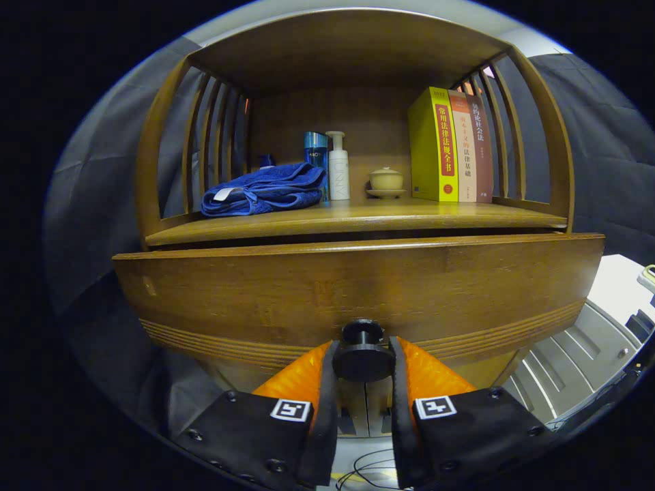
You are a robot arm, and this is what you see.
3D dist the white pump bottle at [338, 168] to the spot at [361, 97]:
10.4 inches
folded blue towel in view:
yes
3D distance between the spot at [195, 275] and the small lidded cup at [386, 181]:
16.9 inches
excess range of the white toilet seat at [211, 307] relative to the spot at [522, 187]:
not in view
